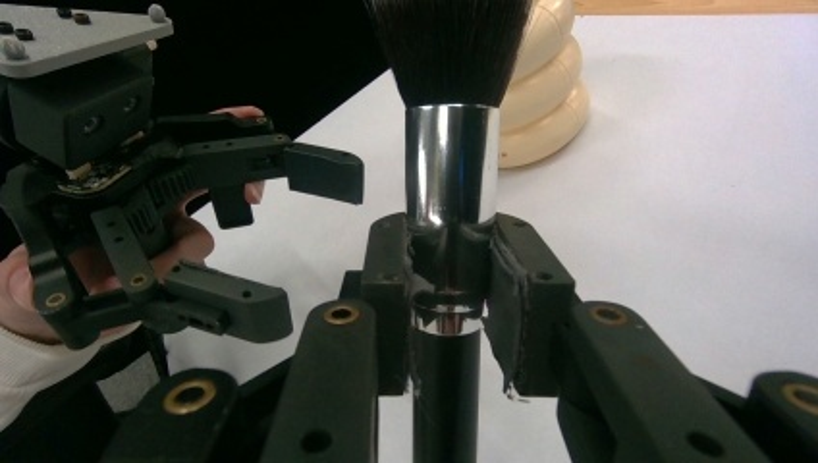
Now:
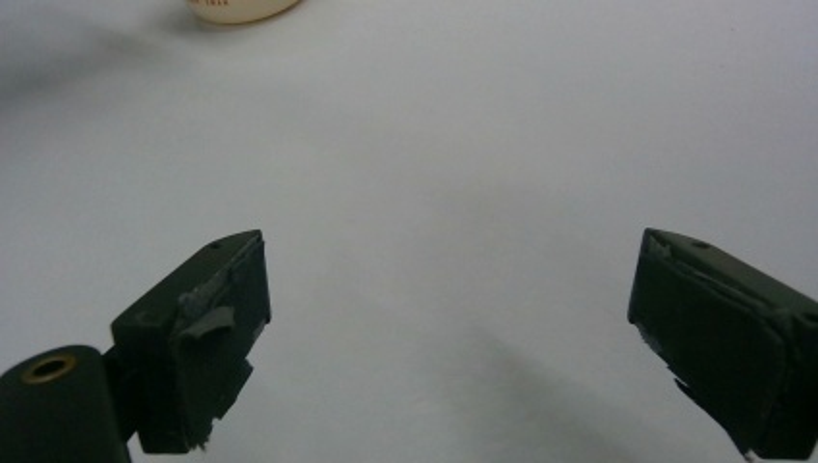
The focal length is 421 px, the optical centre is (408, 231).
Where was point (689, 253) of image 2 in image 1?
on the gripper
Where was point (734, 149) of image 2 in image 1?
out of view
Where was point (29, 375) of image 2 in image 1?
on the gripper
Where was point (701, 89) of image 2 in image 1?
out of view
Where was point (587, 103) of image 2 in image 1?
out of view
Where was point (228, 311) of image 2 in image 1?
on the gripper
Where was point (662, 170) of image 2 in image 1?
out of view
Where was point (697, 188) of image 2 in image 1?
out of view
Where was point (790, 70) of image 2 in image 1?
out of view
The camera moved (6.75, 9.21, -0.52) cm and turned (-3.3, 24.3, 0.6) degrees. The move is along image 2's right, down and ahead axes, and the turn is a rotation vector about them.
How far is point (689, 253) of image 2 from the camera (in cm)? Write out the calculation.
Match in image 1: it moves with the camera, so can't triangulate
Depth: about 7.4 cm
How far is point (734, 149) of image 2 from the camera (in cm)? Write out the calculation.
Match in image 1: out of view, so can't triangulate
Depth: about 18.0 cm
